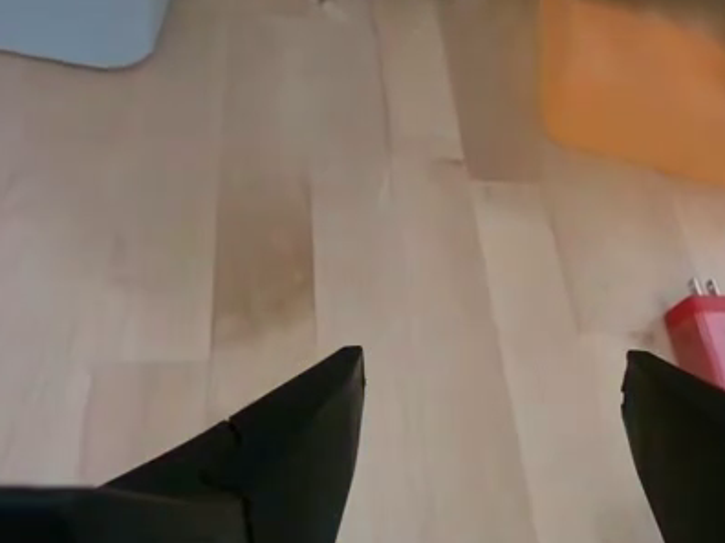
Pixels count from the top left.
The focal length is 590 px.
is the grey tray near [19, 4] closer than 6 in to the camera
No
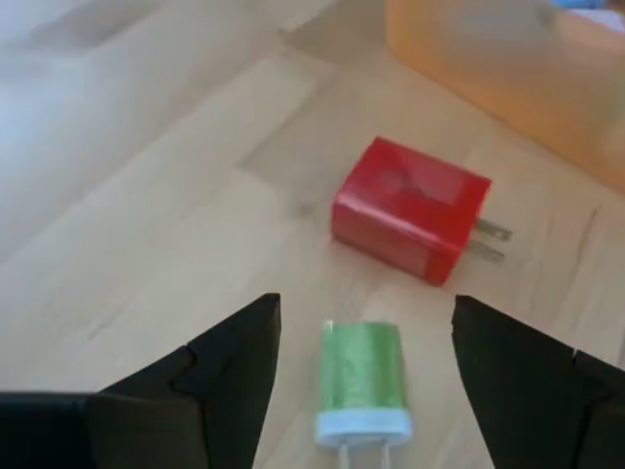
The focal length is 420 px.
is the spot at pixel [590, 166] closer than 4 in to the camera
No
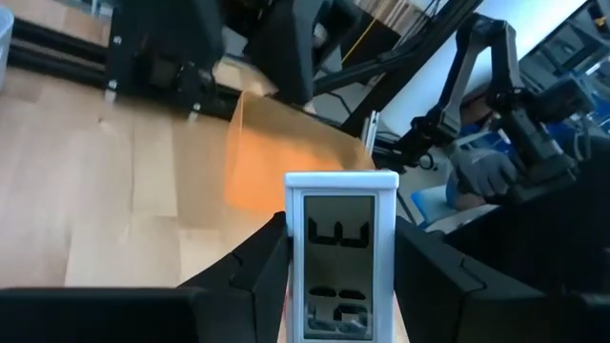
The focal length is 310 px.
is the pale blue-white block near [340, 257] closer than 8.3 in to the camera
Yes
